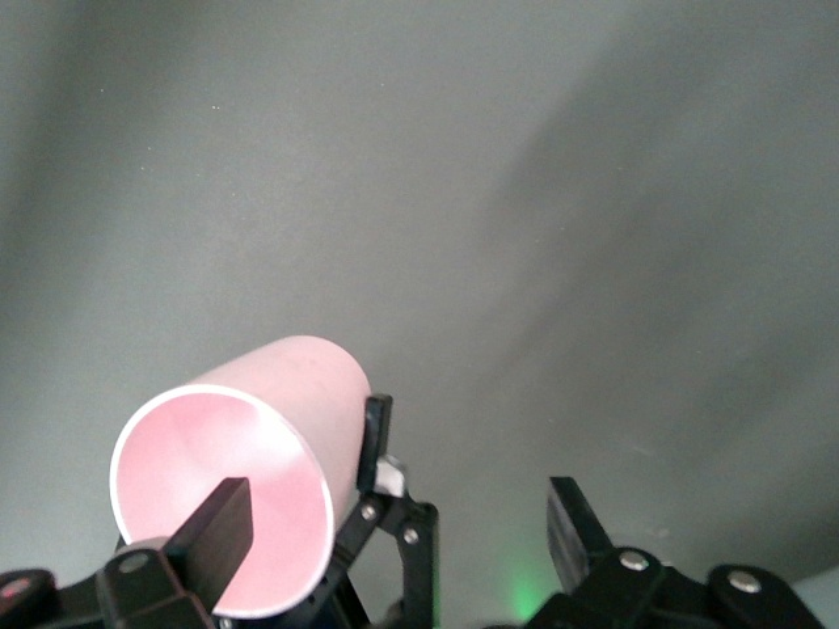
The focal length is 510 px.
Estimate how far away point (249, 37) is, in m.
0.446
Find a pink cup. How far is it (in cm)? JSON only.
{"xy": [290, 419], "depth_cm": 16.7}
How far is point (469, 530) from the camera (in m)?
0.677
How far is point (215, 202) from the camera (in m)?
0.512
